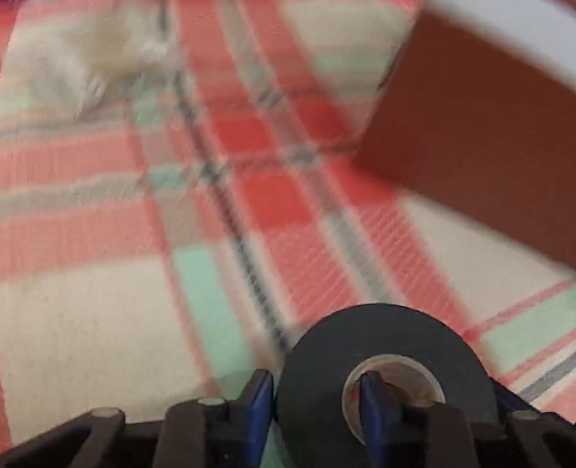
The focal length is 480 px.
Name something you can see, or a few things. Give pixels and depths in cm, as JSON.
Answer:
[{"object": "brown open box", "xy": [555, 145], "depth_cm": 19.9}, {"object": "tape roll", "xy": [323, 390], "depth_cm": 14.3}]

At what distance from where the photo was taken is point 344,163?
0.254 meters

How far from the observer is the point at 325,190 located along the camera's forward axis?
24.0 cm

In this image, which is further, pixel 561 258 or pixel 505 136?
pixel 561 258

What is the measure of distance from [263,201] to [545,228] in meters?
0.151

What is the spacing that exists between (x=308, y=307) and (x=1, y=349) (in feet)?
0.406

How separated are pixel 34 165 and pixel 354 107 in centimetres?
18.5

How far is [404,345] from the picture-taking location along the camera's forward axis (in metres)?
0.153

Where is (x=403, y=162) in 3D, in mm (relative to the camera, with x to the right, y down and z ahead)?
(59, -37, 241)

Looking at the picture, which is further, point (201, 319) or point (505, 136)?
point (505, 136)

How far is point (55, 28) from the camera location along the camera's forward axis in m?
0.280

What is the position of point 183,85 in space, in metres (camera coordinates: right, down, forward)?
(-0.061, -0.087, 0.268)

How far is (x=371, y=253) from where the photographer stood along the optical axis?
22.1cm

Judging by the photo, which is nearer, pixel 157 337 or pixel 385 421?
pixel 385 421

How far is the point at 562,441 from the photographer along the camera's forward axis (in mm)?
73

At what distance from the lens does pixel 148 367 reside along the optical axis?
164 millimetres

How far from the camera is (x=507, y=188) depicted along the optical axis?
0.228 meters
